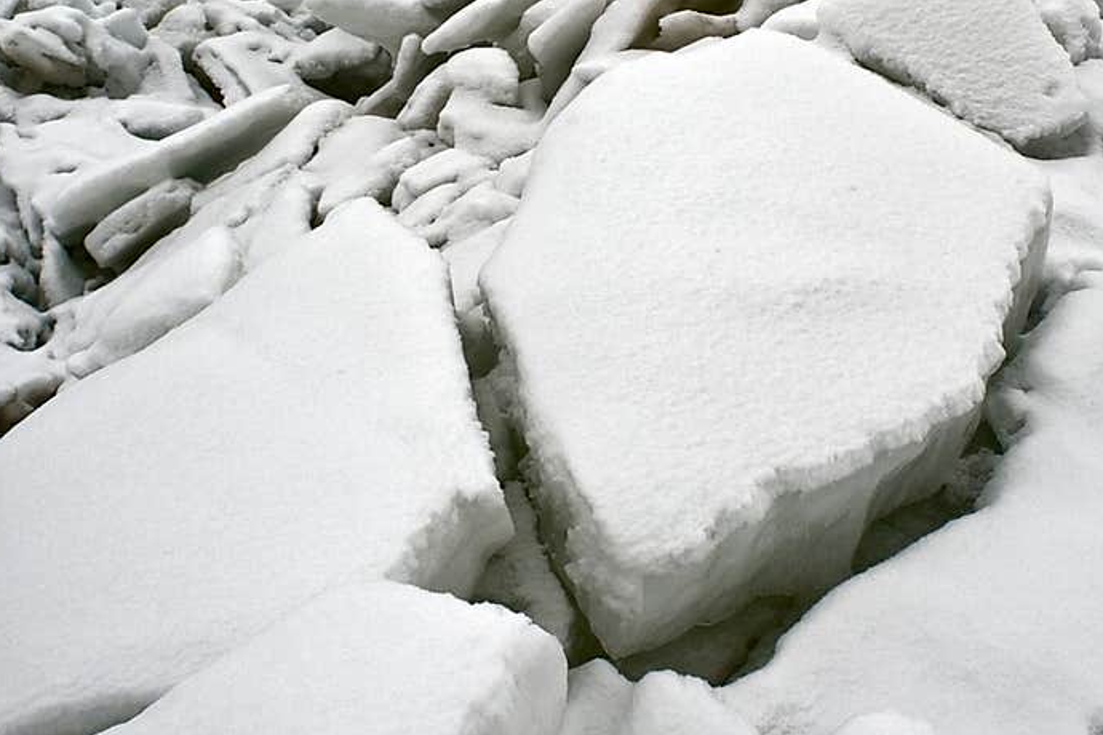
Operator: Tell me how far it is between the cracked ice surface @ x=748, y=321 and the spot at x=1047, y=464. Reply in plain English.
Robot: Estimated: 0.79m.
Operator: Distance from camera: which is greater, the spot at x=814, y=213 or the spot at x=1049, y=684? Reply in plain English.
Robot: the spot at x=814, y=213
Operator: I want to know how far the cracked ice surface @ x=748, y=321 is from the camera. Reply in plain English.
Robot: It's 3.35m away.
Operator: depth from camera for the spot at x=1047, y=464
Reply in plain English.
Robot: 3.35m.
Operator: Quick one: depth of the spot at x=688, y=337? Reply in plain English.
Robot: Its depth is about 3.29m.
